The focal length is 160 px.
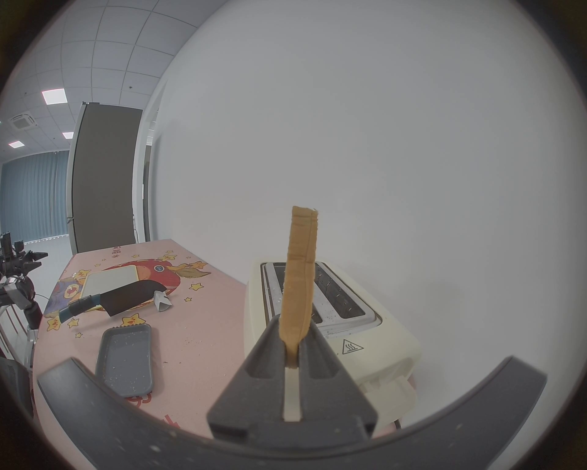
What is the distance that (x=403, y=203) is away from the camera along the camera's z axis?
22.9 cm

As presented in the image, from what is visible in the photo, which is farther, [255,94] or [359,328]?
[255,94]

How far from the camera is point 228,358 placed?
0.211 metres

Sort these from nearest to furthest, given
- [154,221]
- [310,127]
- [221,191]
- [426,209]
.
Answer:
[426,209] → [310,127] → [221,191] → [154,221]

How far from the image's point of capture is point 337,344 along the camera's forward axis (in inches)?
3.73

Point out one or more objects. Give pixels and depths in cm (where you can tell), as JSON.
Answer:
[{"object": "toaster", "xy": [330, 317], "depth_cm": 12.3}, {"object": "slice", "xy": [299, 269]}]

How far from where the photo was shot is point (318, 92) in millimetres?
270

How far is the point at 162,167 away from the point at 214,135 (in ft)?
2.448

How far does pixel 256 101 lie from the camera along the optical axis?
362 mm

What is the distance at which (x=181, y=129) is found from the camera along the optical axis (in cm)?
65.6

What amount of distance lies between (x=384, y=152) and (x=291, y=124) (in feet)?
0.699

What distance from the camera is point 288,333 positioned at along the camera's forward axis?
6.5cm

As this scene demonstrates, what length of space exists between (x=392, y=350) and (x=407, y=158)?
0.274 meters

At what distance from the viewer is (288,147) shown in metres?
0.327

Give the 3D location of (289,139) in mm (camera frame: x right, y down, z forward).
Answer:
(-8, -215, 324)

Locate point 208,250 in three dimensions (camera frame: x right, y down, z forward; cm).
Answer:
(-32.2, 6.1, 56.1)

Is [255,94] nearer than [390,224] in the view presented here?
No

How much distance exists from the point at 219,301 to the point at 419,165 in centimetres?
51.3
